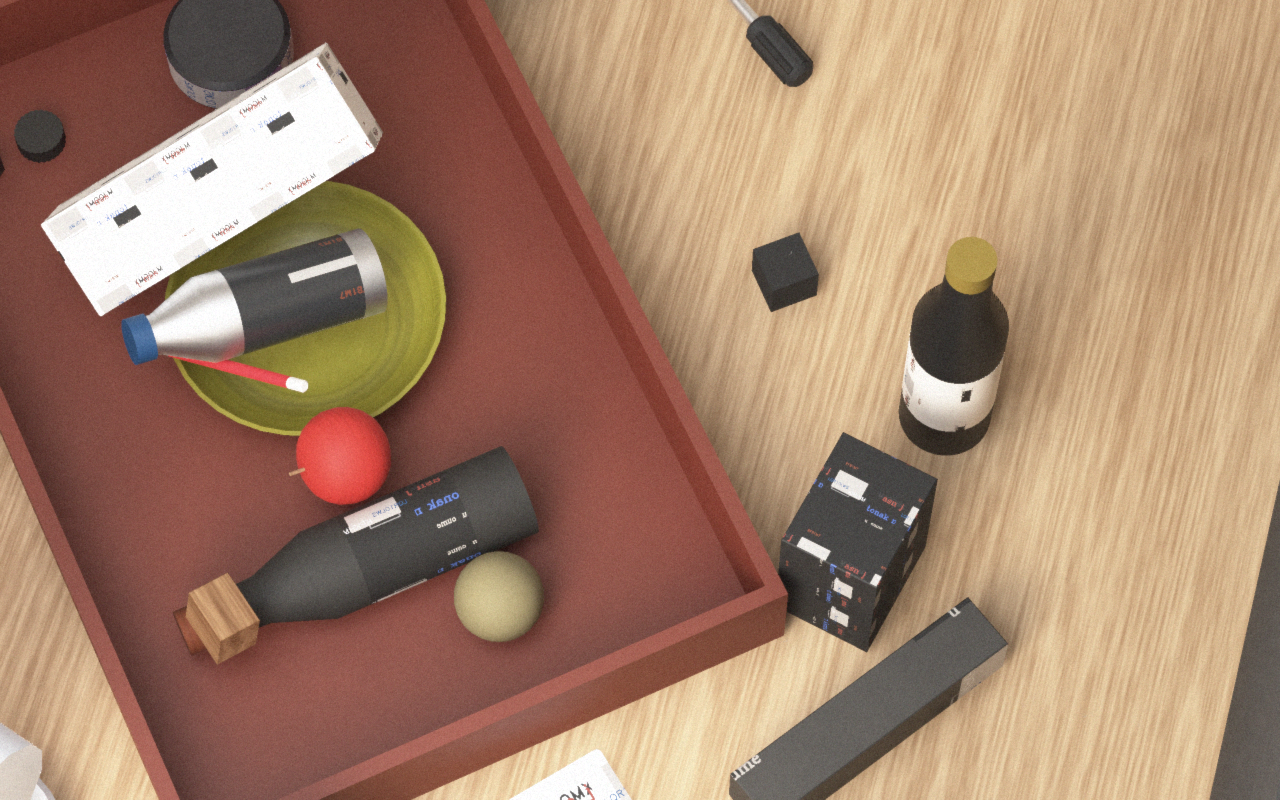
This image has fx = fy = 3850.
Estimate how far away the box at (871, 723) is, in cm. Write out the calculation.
True span ~ 4.9 cm
Edges: (845, 688), (891, 749)
Span in pixels = sqrt((891 - 845)**2 + (749 - 688)**2) = 76 px
Depth = focal length * true span / span in pixels = 3850 * 4.9 / 76 = 248.2 cm
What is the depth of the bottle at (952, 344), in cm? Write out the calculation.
True span ~ 5.9 cm
Edges: (909, 338), (1003, 353)
Span in pixels = sqrt((1003 - 909)**2 + (353 - 338)**2) = 95 px
Depth = focal length * true span / span in pixels = 3850 * 5.9 / 95 = 239.1 cm
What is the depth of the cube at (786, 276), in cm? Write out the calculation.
True span ~ 4.2 cm
Edges: (774, 242), (796, 302)
Span in pixels = sqrt((796 - 774)**2 + (302 - 242)**2) = 64 px
Depth = focal length * true span / span in pixels = 3850 * 4.2 / 64 = 252.7 cm
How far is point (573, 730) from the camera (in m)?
2.413
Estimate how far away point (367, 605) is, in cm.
241.8
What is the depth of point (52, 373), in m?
2.508
